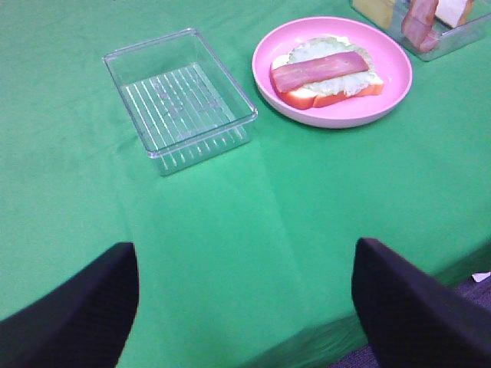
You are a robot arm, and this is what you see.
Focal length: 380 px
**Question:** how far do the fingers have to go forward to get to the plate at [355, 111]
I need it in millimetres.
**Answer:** 383 mm

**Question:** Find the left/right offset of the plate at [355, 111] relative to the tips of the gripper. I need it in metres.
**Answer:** right by 0.151 m

